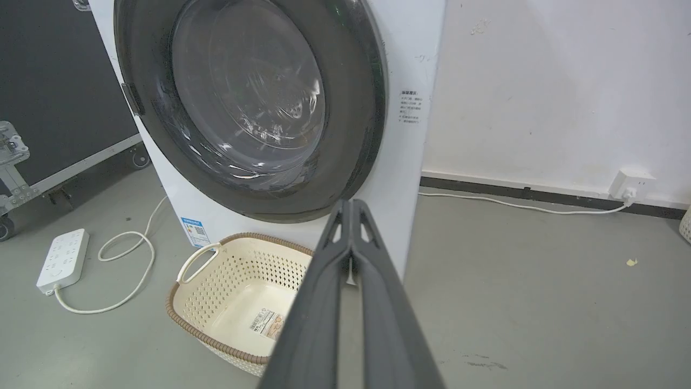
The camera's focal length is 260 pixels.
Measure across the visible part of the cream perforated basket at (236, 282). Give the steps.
Physical size ≈ 26.2 cm
Edges: (209, 349), (257, 234)
Size in pixels = √((257 − 209)² + (349 − 234)²) = 125 px
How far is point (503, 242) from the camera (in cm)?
79.9
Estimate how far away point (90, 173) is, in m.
1.211
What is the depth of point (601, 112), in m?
0.753
